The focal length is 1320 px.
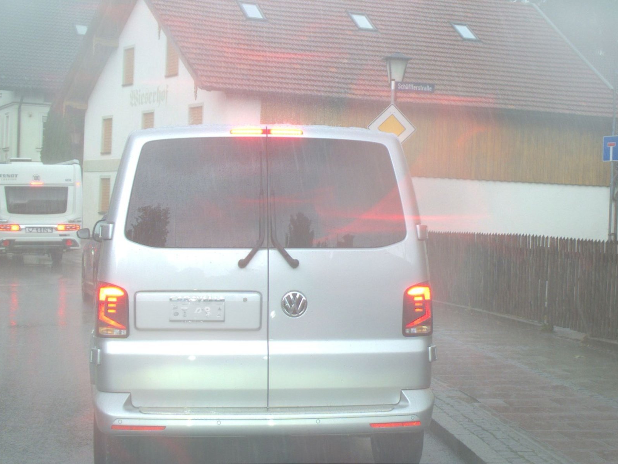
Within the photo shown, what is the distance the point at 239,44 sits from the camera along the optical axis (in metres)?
39.7

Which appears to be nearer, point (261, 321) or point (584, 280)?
point (261, 321)

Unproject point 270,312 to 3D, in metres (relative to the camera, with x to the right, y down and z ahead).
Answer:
(-0.19, 0.40, 6.62)

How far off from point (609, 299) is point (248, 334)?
304 inches

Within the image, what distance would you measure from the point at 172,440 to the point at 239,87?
31.3 metres

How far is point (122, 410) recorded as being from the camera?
21.1ft

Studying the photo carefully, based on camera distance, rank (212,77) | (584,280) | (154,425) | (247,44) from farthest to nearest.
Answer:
1. (247,44)
2. (212,77)
3. (584,280)
4. (154,425)

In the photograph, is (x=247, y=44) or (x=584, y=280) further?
(x=247, y=44)

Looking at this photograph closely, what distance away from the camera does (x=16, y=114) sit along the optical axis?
64.6 m

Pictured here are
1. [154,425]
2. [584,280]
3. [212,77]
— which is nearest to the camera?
[154,425]

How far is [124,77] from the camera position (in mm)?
46333

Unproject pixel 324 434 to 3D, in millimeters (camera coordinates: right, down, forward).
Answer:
(77, 1002, 6619)

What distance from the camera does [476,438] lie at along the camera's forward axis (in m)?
6.69

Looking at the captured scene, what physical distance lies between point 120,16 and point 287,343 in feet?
130

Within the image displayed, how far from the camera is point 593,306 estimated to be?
46.5ft

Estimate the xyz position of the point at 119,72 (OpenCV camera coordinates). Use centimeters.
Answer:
(-670, -563, 4696)

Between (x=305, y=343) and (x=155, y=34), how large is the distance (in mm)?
38332

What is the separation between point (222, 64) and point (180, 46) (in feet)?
13.6

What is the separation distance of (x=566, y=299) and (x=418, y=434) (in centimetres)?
857

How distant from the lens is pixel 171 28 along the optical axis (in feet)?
132

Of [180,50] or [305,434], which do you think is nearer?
[305,434]

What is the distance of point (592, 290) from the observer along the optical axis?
1401 centimetres

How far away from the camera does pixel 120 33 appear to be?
45.7 m
